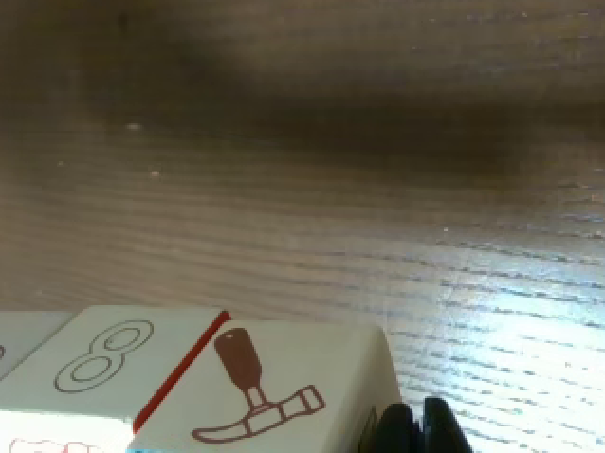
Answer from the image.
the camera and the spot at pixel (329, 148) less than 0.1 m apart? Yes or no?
no
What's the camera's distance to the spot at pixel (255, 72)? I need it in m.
0.184 m
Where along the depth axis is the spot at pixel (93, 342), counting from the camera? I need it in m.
0.119 m
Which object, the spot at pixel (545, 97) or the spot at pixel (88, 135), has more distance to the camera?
the spot at pixel (88, 135)
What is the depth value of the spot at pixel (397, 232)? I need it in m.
0.165 m
